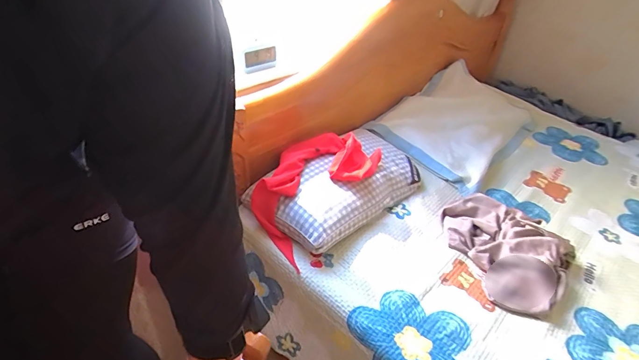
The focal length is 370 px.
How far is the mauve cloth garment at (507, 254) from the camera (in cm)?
95.8
